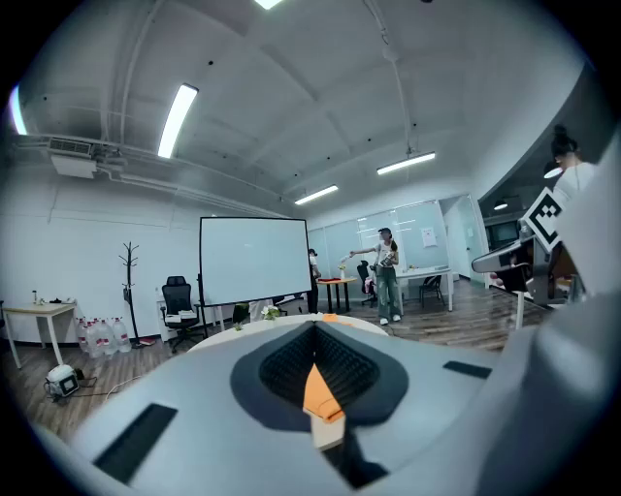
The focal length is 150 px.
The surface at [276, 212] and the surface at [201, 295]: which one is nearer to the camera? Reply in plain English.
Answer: The surface at [201, 295], by the look of it.
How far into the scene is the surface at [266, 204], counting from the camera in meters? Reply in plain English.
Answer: 4.18 m from the camera.
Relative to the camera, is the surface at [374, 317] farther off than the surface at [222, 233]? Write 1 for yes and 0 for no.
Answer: 1
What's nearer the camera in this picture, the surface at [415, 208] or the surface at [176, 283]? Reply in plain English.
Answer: The surface at [176, 283] is nearer the lens.
